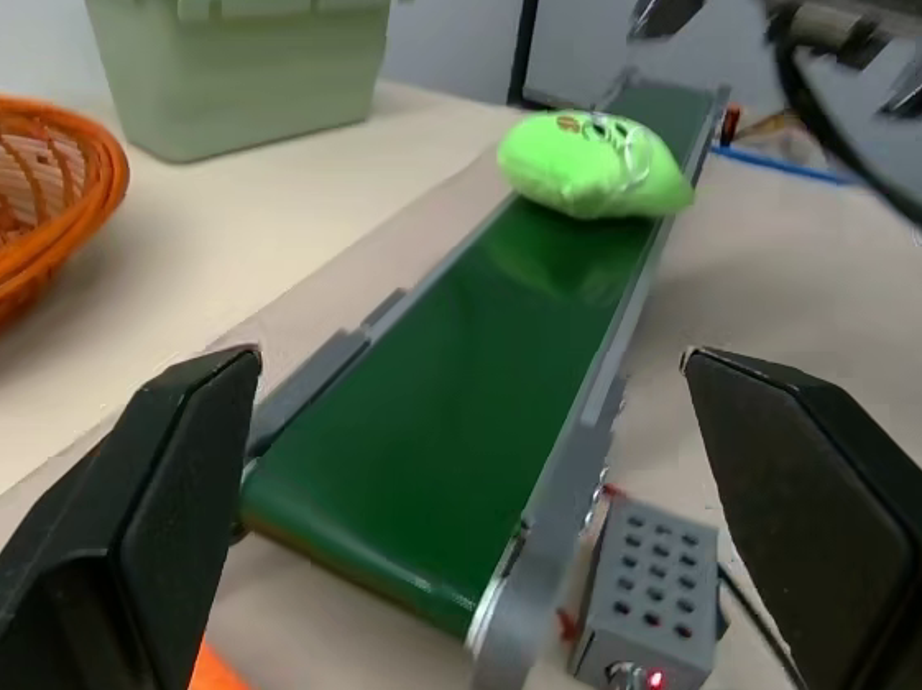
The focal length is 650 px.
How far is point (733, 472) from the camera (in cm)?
8.9
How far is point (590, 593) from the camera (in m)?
0.22
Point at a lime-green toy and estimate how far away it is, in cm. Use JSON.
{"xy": [595, 165], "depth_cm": 31.7}
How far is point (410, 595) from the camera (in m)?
0.17
